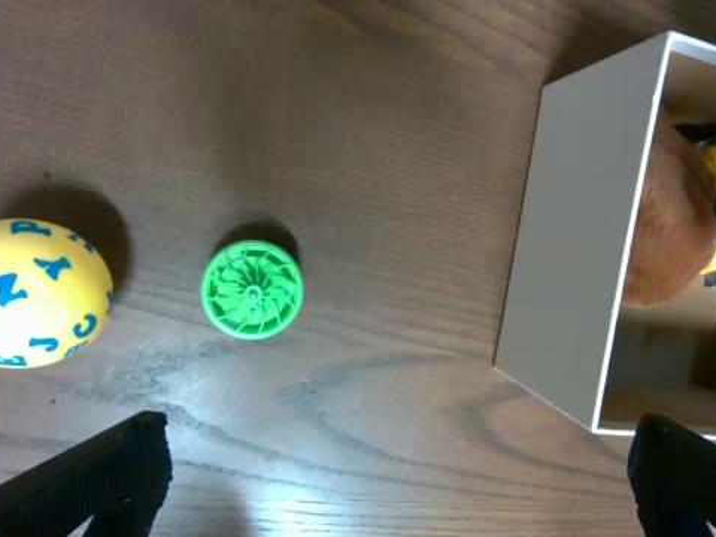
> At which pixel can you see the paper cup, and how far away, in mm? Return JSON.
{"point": null, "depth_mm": null}
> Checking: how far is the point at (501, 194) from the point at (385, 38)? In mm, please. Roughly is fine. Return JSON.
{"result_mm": 118}
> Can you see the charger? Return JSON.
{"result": false}
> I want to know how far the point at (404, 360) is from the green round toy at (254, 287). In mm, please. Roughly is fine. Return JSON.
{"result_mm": 107}
